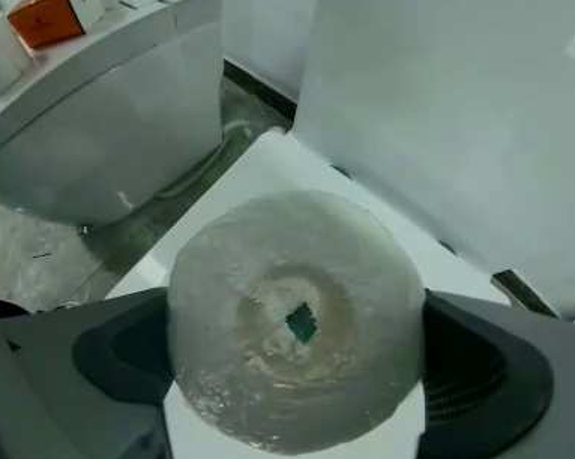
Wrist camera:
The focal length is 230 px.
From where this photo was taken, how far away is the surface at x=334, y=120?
0.226 meters

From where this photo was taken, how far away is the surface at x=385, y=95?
0.162 meters

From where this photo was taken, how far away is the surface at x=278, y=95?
0.730 meters

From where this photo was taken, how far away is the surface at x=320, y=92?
0.206 meters

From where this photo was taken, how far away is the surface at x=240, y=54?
0.674 meters

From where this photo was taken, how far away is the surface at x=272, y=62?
0.620 meters

